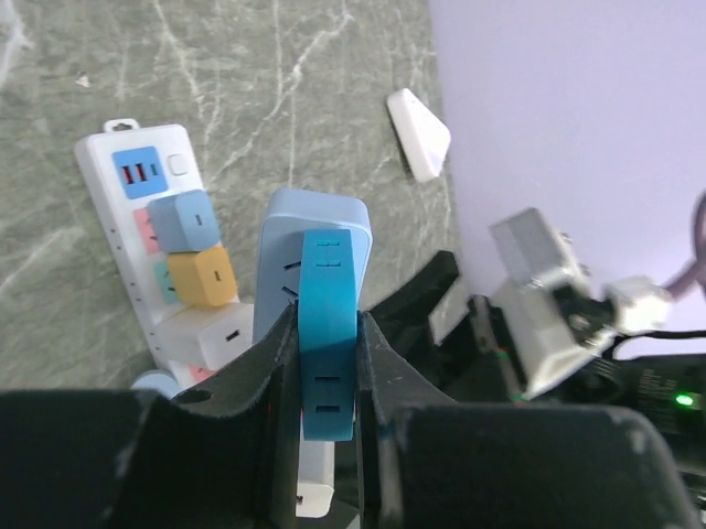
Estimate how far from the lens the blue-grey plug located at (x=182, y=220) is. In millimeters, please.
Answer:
Roughly 297 mm
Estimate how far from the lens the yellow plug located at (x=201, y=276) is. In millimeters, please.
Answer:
Roughly 306 mm
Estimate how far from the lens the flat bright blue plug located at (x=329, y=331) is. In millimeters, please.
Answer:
Roughly 120 mm
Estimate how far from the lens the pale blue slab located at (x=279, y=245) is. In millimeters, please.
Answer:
Roughly 156 mm
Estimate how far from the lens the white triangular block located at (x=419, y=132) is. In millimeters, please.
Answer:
Roughly 619 mm
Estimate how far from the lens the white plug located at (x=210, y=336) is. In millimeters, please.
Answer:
Roughly 296 mm
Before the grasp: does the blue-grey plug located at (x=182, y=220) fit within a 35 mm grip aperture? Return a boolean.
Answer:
False
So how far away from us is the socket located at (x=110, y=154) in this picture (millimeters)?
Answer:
Roughly 301 mm
